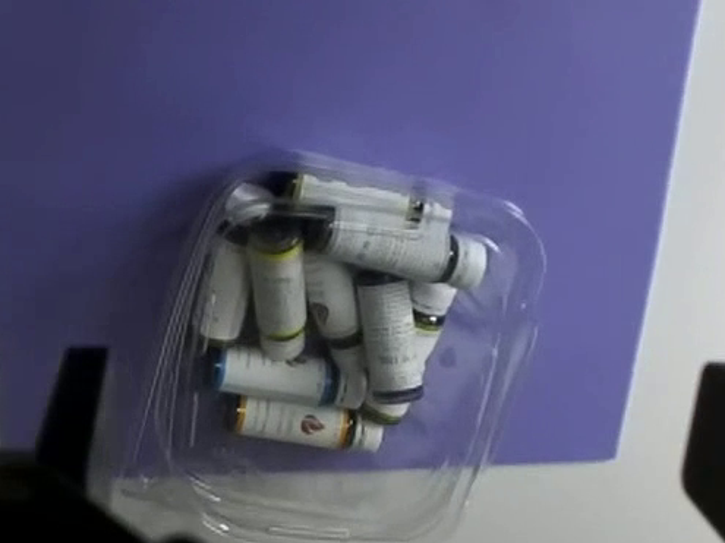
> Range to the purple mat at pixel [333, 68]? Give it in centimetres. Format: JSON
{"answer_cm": 48.5}
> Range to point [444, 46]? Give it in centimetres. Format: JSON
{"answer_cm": 49.0}
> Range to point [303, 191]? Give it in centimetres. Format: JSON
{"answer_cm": 48.0}
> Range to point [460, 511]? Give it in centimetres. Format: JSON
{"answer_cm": 61.3}
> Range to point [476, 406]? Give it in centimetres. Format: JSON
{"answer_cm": 57.8}
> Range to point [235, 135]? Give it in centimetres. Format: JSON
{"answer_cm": 48.9}
